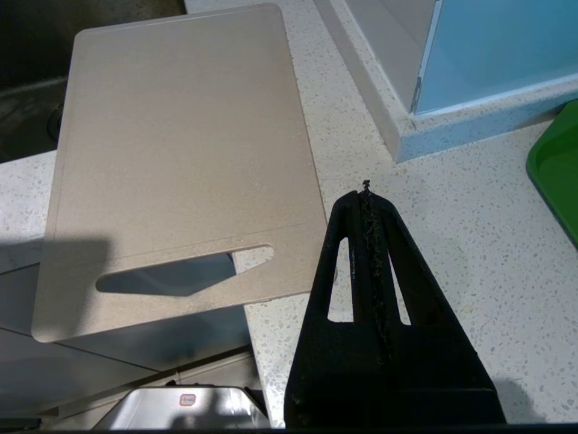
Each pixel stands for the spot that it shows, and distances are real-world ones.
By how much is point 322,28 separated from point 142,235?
0.317m

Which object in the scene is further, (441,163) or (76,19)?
(76,19)

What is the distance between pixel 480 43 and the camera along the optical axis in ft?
0.918

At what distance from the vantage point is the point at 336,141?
1.287 feet

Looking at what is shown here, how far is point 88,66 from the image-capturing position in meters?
0.467

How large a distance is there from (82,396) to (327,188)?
0.992 m

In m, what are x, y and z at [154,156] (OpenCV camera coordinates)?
(-0.134, -0.061, 0.402)

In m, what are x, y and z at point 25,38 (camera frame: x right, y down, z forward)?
(-0.445, -0.302, 0.694)

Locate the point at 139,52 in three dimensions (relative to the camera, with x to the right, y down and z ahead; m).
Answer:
(-0.175, -0.193, 0.470)

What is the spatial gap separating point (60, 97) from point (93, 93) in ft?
1.307

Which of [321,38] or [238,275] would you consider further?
[321,38]

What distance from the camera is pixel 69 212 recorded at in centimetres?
38.1

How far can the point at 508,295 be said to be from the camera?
30.1cm

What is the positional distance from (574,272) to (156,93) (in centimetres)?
45.0

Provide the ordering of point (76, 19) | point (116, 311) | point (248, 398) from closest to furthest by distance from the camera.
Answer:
point (116, 311) < point (76, 19) < point (248, 398)

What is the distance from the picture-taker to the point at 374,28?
14.03 inches

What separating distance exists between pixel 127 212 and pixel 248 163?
0.397 ft

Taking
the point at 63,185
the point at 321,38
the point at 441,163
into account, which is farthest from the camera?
the point at 321,38

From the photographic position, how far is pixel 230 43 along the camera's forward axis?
1.527 ft

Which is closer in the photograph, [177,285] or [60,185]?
[177,285]

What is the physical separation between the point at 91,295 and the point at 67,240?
0.063 m

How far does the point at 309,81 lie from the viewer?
433mm

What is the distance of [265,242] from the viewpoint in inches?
13.61
